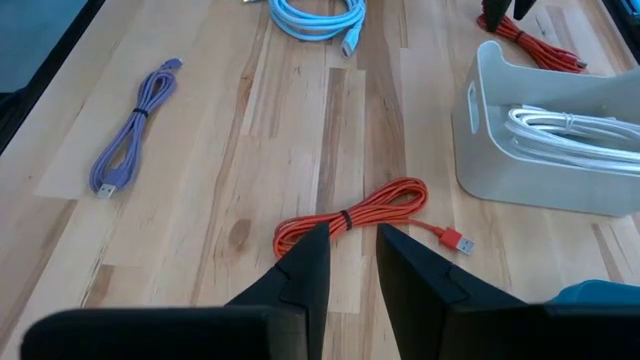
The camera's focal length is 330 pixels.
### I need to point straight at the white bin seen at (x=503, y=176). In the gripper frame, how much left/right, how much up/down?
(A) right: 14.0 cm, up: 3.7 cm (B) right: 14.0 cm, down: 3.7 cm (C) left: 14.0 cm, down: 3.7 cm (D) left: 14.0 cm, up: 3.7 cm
(B) right: 14.0 cm, down: 3.7 cm

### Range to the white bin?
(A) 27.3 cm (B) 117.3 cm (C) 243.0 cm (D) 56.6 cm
(A) 27.3 cm

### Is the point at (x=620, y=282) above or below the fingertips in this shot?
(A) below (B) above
(A) below

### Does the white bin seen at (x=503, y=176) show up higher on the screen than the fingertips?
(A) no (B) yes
(B) yes

